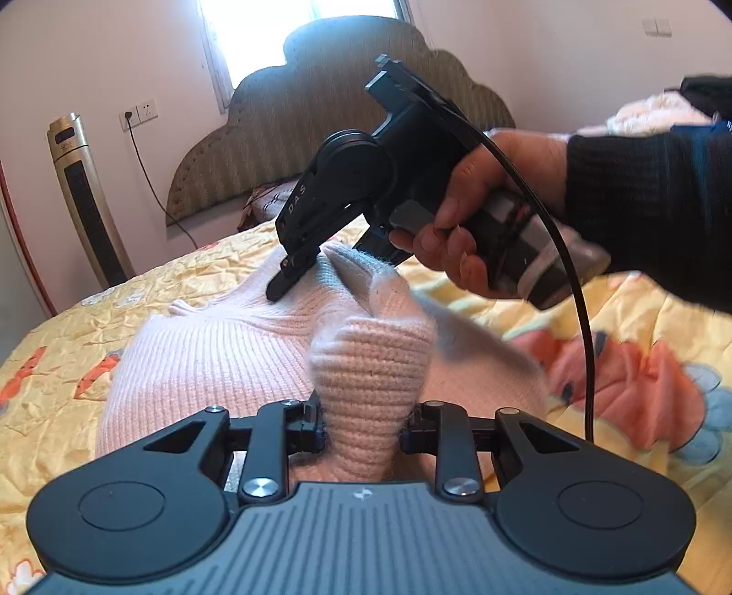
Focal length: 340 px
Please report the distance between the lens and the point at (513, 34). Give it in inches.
Its depth is about 59.3 inches.
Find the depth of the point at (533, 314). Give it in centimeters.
The point at (533, 314) sits about 25.2 centimeters away.
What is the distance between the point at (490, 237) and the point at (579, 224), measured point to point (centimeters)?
It's about 5.1 centimeters.
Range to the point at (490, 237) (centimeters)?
Somewhere near 16.2 centimeters.
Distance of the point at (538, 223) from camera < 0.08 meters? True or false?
False.
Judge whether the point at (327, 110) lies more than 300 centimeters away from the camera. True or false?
False.
